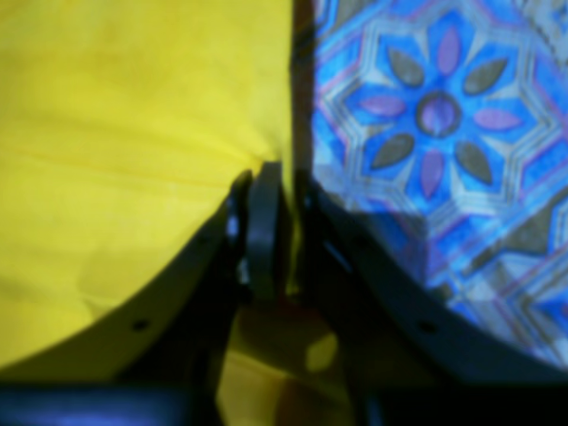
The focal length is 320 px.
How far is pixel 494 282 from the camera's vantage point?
0.113 meters

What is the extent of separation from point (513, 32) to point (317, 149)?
0.263 ft

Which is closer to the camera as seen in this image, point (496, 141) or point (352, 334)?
point (352, 334)

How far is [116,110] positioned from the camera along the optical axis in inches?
4.73

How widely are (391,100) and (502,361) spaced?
9.1 centimetres

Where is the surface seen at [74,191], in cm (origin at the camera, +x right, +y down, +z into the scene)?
(-7.7, -0.8, 11.9)

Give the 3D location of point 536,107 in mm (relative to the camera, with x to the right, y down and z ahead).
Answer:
(88, -37, 114)

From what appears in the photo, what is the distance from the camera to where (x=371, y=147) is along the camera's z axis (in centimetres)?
11.6

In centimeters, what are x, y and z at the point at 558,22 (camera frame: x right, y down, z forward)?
(9.6, -6.7, 11.4)

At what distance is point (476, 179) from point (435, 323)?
0.075m

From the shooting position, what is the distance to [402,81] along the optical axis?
116mm

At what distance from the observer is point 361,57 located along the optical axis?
117 millimetres

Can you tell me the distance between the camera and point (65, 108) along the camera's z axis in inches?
4.76

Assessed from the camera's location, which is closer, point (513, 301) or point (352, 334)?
point (352, 334)

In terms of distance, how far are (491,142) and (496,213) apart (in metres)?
0.025

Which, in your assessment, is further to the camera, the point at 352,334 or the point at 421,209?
the point at 421,209

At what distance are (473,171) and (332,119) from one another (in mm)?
52

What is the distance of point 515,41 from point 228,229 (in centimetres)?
11.9

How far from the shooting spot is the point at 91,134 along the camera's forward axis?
12.0cm

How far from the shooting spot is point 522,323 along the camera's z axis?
0.112 meters

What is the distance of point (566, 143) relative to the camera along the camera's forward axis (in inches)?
4.46
